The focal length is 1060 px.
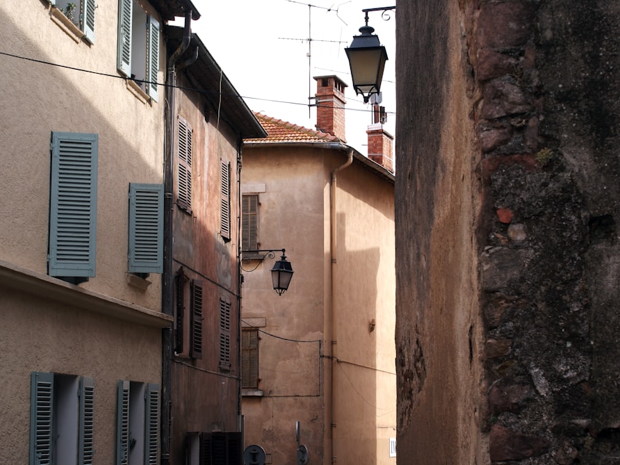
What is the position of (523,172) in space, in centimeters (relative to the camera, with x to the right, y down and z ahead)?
(100, -28, 500)

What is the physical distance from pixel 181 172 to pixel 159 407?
3641 millimetres

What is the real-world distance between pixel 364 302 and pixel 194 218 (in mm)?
10985

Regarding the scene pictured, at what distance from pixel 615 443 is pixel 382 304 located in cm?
2419

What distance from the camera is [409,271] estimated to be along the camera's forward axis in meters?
7.84

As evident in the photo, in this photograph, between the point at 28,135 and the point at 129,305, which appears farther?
the point at 129,305

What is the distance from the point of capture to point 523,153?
5.02 meters

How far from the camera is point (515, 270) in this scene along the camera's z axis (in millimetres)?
4928

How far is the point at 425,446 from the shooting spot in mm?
6894

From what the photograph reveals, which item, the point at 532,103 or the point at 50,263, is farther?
the point at 50,263

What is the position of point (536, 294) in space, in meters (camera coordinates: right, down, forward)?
(1.04, 0.28, 4.89)

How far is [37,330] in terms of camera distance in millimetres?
10488

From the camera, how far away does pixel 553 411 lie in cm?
477

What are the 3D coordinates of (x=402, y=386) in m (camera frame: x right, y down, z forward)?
(0.71, 1.17, 8.11)

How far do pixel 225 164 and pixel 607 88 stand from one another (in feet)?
49.5

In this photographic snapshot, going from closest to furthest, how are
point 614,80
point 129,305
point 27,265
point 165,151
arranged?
point 614,80, point 27,265, point 129,305, point 165,151

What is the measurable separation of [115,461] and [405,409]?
227 inches

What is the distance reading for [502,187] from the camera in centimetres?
502

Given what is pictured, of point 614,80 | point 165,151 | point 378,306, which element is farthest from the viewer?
point 378,306

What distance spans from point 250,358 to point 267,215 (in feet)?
11.2

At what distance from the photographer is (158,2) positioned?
1493cm

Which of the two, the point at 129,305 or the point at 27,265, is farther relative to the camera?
the point at 129,305

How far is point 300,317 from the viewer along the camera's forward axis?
81.0 feet
